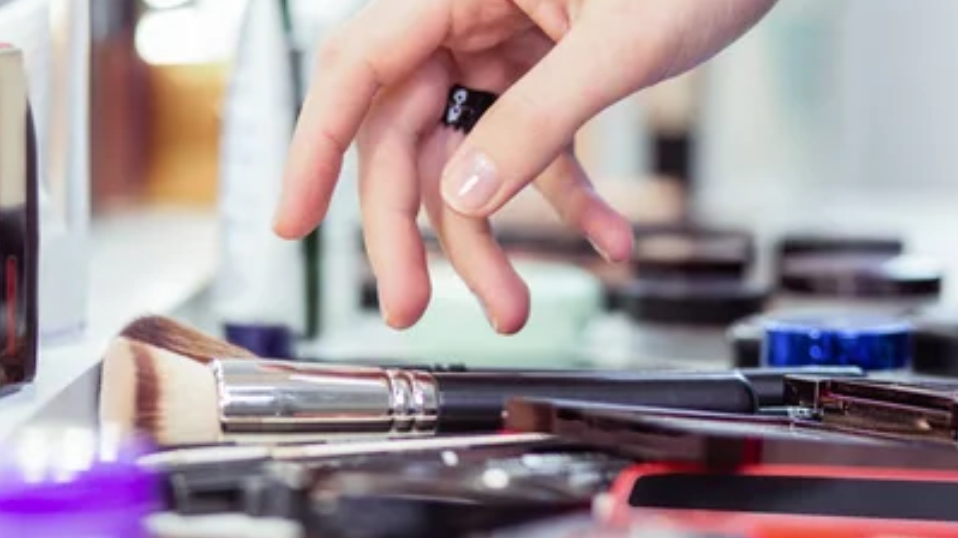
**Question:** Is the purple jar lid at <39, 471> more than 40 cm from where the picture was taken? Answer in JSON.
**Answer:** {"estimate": true}

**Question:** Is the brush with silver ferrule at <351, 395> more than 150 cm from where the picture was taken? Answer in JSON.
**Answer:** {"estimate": false}

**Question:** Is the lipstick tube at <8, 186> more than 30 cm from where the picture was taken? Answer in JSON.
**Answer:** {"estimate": true}

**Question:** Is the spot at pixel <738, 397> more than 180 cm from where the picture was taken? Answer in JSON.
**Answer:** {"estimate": false}

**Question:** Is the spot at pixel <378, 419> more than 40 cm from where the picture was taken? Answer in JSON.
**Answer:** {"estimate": true}

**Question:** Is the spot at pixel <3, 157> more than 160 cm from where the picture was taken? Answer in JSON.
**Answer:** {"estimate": false}

